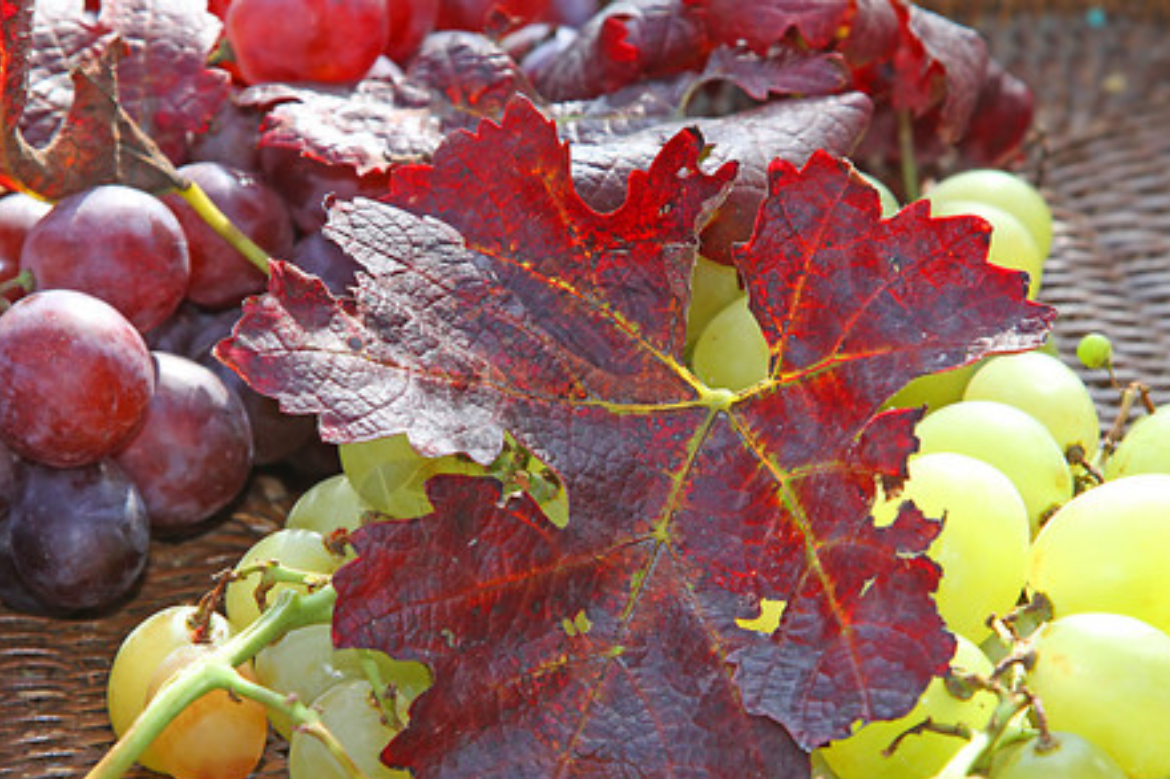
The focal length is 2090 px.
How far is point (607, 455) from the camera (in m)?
0.239
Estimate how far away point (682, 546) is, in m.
0.236
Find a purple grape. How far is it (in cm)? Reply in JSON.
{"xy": [67, 541], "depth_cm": 26.5}
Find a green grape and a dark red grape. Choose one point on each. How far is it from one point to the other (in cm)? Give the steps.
Green grape: at (969, 538), depth ≈ 23.9 cm
Dark red grape: at (65, 378), depth ≈ 25.7 cm
Difference in the image plane ≈ 10.9 cm
Depth difference = 25.7 - 23.9 = 1.8 cm
Total distance = √(difference in the image plane² + depth difference²) = √(10.9² + 1.8²) = 11.0 cm
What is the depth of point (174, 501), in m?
0.278
